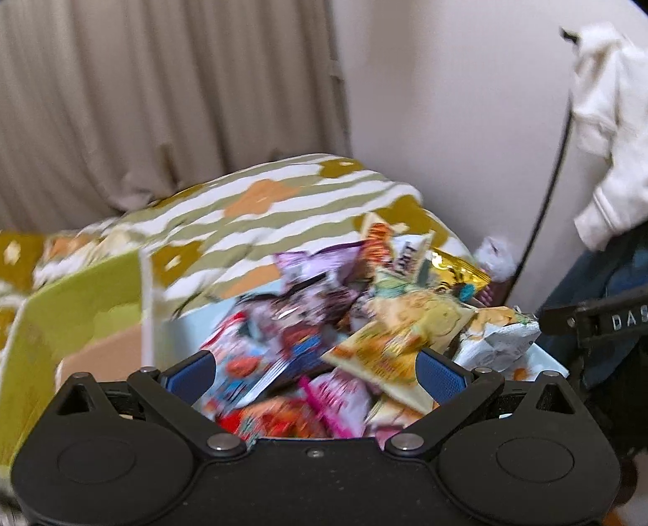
Prompt: Which is nearer to the camera, would you say: the yellow bag at (404, 338) or the open yellow-green cardboard box at (71, 325)?
Response: the yellow bag

Prompt: please estimate depth for point (524, 165)
Roughly is fine.
Response: approximately 73 centimeters

Prompt: Point (482, 286) — depth? Roughly is fine.
Response: approximately 32 centimeters

Prompt: What depth does the camera see point (163, 324) at? Roughly is fine.
Response: approximately 35 centimeters

